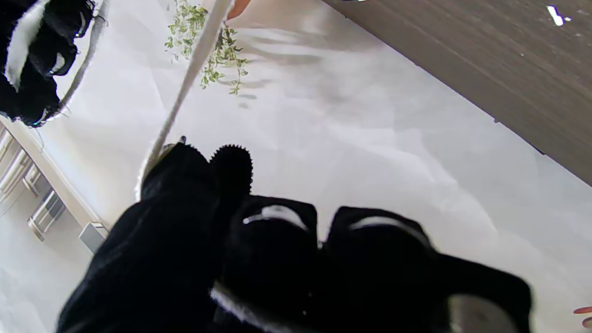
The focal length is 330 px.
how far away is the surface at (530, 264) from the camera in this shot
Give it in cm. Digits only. 44.6
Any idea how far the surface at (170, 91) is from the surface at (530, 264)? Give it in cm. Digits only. 58.1
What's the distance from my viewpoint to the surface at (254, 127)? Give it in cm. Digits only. 52.1
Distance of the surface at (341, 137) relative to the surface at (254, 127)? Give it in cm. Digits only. 13.7
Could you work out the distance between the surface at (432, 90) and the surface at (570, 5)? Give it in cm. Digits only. 26.3
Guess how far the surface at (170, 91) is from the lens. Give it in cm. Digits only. 55.3
